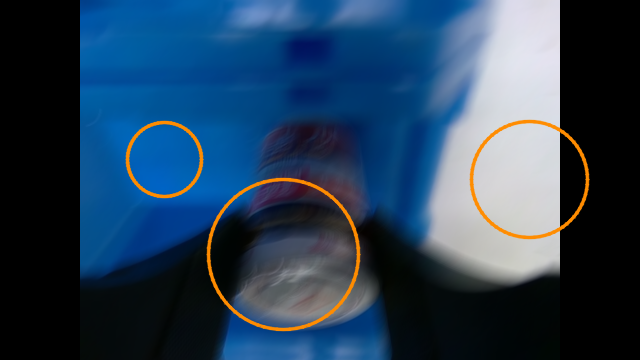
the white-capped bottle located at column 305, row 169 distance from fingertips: 3 centimetres
